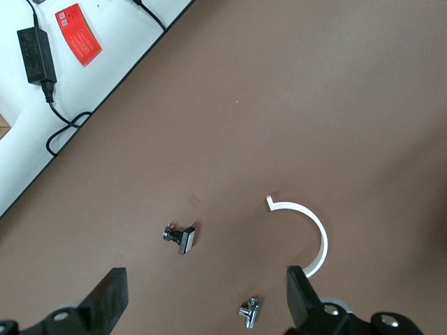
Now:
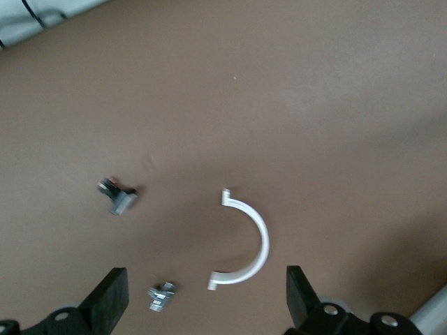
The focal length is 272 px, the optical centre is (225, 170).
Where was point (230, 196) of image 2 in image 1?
[274, 201]
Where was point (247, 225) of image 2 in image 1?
[300, 219]
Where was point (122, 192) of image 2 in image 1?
[184, 233]
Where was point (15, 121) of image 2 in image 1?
[80, 208]
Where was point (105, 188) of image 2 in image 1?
[166, 234]
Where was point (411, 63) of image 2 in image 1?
[383, 22]
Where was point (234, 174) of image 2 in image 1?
[269, 180]
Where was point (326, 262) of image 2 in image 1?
[387, 226]
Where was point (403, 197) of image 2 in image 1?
[433, 138]
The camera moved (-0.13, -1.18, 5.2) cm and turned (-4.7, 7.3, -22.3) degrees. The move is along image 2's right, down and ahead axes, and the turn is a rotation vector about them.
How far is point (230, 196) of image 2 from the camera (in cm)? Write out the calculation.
Same point in image 1: (274, 201)
Lens distortion: small
With the camera's turn undone = (274, 201) rotated by (4.7, -7.3, 22.3) degrees = (229, 188)
Parallax in y = 188 - 196 = -8 px, too small to triangulate
Estimated depth ~ 49.4 cm
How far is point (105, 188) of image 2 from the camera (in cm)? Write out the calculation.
Same point in image 1: (166, 234)
Lens distortion: small
With the camera's turn undone = (166, 234) rotated by (4.7, -7.3, 22.3) degrees = (114, 179)
Parallax in x = 114 - 105 = 9 px, too small to triangulate
Estimated depth ~ 49.5 cm
